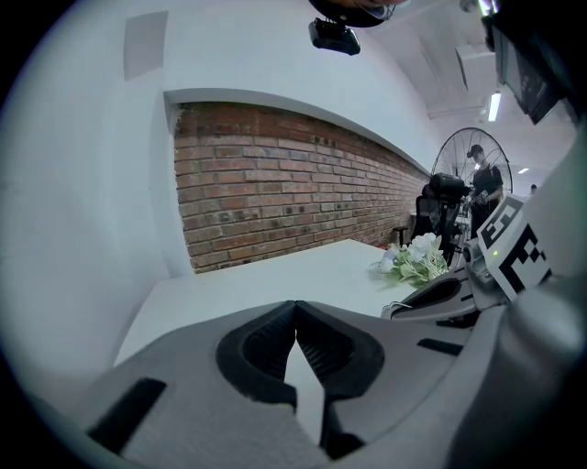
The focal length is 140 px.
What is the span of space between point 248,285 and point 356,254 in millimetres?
390

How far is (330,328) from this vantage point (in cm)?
6.9

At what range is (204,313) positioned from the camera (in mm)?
235

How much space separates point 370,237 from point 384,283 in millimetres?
969

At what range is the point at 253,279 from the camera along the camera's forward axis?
0.37m

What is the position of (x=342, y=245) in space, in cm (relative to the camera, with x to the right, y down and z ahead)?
(21.0, 5.7, 58.2)

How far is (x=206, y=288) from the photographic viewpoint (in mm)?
320

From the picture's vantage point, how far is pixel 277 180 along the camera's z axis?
26.49 inches

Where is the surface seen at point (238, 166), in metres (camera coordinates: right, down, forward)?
(-0.257, -0.305, 0.571)

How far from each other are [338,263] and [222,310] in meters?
0.36

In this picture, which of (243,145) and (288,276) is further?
(243,145)

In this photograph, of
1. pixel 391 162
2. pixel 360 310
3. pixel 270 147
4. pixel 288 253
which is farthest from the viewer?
pixel 391 162

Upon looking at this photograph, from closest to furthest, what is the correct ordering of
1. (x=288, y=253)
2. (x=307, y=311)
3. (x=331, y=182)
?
(x=307, y=311) → (x=288, y=253) → (x=331, y=182)

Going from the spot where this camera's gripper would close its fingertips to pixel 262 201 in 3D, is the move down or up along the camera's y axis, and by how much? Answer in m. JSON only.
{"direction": "up", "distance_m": 0.204}

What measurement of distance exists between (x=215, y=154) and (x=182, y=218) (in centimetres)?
31.5

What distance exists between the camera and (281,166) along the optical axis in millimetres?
668

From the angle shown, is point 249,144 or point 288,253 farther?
point 288,253

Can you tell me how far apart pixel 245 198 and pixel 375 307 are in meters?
0.63

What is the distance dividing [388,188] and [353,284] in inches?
52.36

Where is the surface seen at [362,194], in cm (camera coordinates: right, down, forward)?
(54.2, -30.4, 101.2)

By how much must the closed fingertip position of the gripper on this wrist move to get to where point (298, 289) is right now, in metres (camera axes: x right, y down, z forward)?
(0.002, 0.085, 0.210)

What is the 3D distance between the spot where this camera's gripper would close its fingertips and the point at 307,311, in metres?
0.02

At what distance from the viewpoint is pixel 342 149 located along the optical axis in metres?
0.84

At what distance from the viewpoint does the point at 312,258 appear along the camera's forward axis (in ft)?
1.57

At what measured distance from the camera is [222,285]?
0.34 metres

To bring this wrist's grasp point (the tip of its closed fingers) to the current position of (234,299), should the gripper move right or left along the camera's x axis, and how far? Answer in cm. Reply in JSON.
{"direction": "left", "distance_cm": 14.6}

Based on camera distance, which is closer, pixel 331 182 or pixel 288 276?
pixel 288 276
